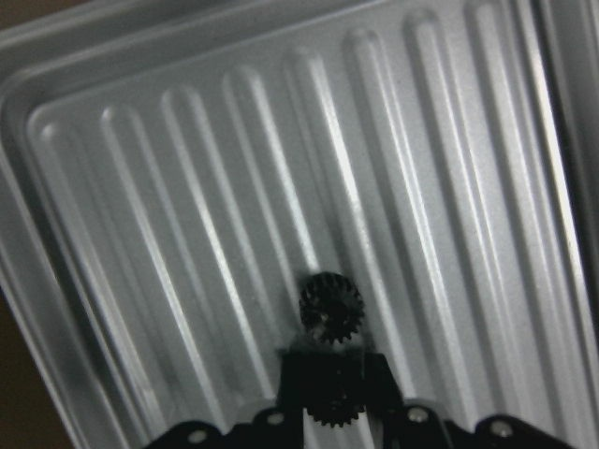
### How far from the camera would you say the surface at <123, 383> is?
Around 15.4 cm.

### Say the depth of the surface at <51, 235>.
Around 14.5 cm.

### Which is farther away in this picture, the surface at <52, 404> or the surface at <99, 43>?
The surface at <52, 404>.

### How far is the surface at <197, 328> from me, looking through this camera?
Around 15.3 cm.

### Q: distance between the surface at <51, 235> and the surface at <494, 375>?
Around 16.4 cm.

